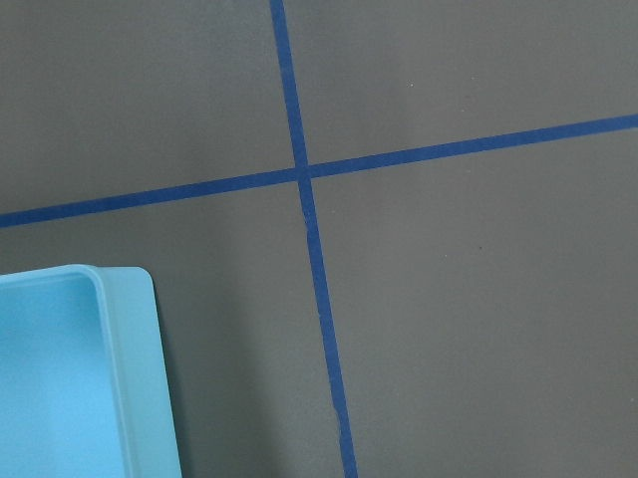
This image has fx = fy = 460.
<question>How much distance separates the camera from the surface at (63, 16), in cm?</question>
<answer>34.8 cm.</answer>
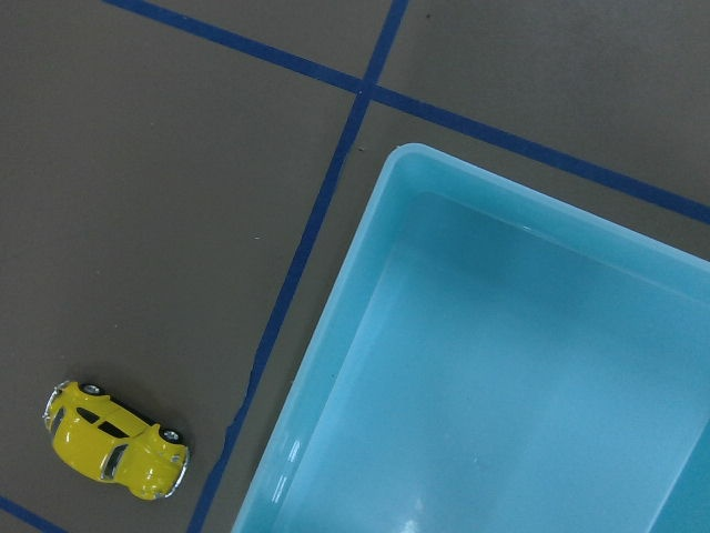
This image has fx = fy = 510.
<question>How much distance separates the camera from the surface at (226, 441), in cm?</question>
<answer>37.7 cm.</answer>
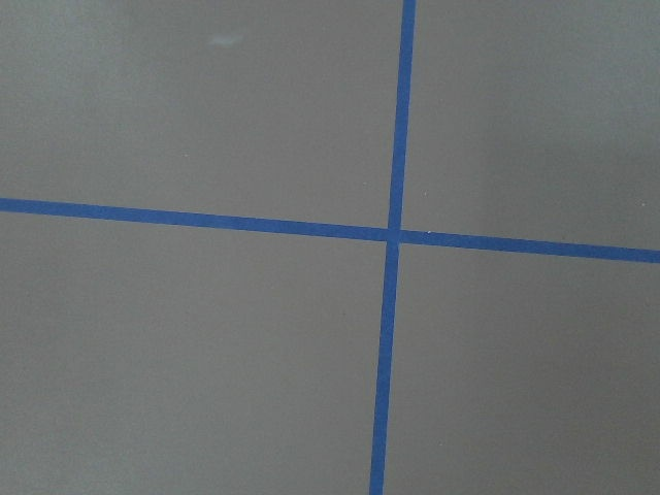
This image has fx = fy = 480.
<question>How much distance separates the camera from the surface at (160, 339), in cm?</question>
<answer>35.6 cm.</answer>
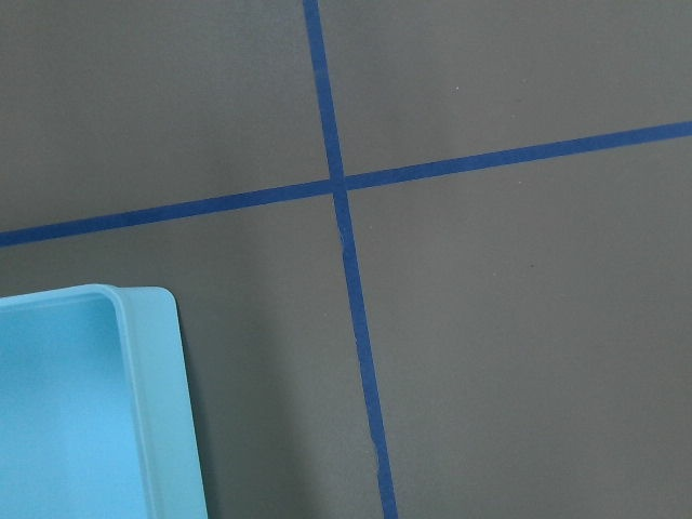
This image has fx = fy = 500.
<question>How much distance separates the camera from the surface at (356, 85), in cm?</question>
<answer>35.3 cm.</answer>
